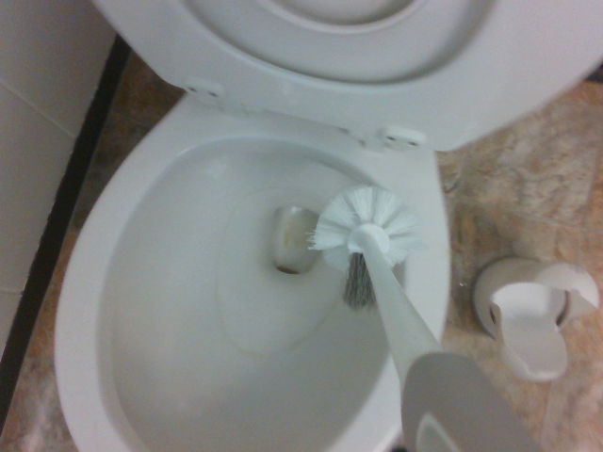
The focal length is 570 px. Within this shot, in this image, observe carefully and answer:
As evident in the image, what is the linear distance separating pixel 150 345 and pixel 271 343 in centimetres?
13.3

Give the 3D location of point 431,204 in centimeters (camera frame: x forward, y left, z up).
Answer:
(51.0, -11.6, 1.9)

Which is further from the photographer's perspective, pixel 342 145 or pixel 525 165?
pixel 525 165

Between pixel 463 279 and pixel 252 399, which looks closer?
pixel 252 399

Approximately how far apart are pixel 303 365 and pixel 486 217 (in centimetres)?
41.3

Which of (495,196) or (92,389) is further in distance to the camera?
(495,196)

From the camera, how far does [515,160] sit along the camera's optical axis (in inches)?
34.20

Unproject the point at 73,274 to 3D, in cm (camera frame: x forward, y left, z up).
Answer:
(50.6, 19.9, -4.3)

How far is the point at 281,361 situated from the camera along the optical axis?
616 mm

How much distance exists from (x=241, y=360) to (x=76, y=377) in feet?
0.603

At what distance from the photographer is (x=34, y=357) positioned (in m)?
0.829

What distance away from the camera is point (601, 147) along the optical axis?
866mm

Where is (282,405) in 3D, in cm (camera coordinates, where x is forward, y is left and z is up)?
(57.1, 1.8, -17.9)

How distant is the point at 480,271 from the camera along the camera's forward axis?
0.856 m

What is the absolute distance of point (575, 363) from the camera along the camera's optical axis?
82.7 centimetres

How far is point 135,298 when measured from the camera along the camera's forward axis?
57.2 cm

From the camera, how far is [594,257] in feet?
2.785

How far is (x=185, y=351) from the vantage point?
604 mm

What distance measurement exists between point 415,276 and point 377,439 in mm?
141

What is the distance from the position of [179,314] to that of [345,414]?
21.3 centimetres

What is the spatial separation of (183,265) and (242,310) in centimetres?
9.0
